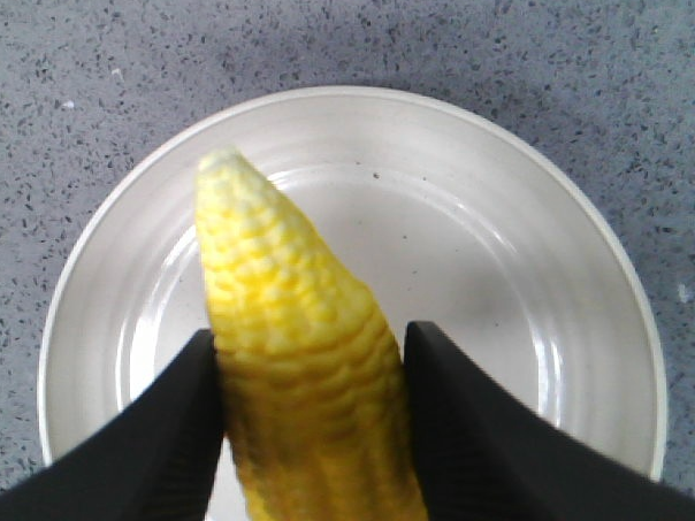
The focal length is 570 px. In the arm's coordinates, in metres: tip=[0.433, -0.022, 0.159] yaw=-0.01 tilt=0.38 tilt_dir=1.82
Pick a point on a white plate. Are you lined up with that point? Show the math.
White plate: pixel (468, 234)
Spot straight below the gripper: (314, 364)
Offset right in the image ≈ 0.046 m
Offset up in the image ≈ 0.025 m
Image right, in the arm's axes = (cos(yaw), sin(yaw)) = (cos(-0.01), sin(-0.01)) = (1.000, -0.010)
Image up, in the arm's axes = (-sin(yaw), cos(yaw)) = (0.010, 1.000)
Move = offset right · image right + offset up · image up = 0.046 · (1.000, -0.010) + 0.025 · (0.010, 1.000) = (0.046, 0.025) m
New position = tip + move = (0.433, -0.022) + (0.046, 0.025) = (0.479, 0.003) m
Distance to move = √(0.046² + 0.025²) = 0.052 m
Lined up (within 0.02 m)? 0.052 ≥ 0.02, so no
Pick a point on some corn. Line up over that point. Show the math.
Corn: pixel (310, 360)
Spot straight below the gripper: (314, 364)
Offset right in the image ≈ 0.001 m
Offset up in the image ≈ 0.006 m
Image right, in the arm's axes = (cos(yaw), sin(yaw)) = (cos(-0.01), sin(-0.01)) = (1.000, -0.010)
Image up, in the arm's axes = (-sin(yaw), cos(yaw)) = (0.010, 1.000)
Move = offset right · image right + offset up · image up = 0.001 · (1.000, -0.010) + 0.006 · (0.010, 1.000) = (0.001, 0.006) m
New position = tip + move = (0.433, -0.022) + (0.001, 0.006) = (0.434, -0.016) m
Distance to move = √(0.001² + 0.006²) = 0.006 m
Lined up to begin with (within 0.02 m)? 0.006 < 0.02, so yes
